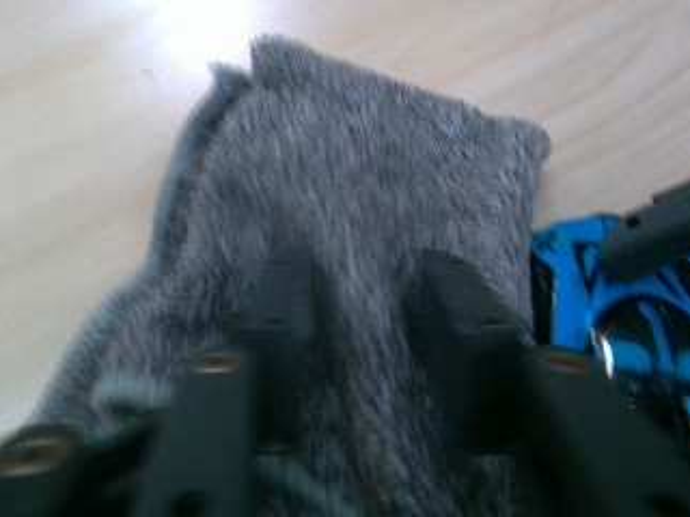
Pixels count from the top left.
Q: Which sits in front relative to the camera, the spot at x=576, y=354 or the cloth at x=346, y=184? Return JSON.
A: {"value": "spot at x=576, y=354"}
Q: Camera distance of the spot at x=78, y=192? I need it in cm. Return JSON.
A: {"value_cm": 15.0}
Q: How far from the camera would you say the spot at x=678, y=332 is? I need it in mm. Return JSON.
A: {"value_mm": 124}
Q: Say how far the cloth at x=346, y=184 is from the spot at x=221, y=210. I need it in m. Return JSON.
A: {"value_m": 0.038}
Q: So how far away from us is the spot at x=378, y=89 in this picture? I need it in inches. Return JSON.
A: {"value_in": 6.5}
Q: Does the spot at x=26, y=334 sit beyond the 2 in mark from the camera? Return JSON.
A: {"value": true}
